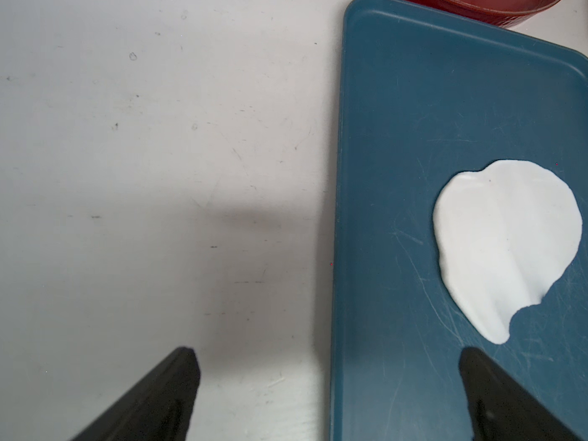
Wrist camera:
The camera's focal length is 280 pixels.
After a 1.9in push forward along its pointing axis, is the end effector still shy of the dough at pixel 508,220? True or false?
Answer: true
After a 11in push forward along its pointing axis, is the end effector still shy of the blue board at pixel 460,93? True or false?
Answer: false
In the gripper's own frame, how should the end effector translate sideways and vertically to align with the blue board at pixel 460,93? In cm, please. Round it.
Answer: right by 11cm / up by 5cm
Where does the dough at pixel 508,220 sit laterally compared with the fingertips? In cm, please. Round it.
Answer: right by 13cm
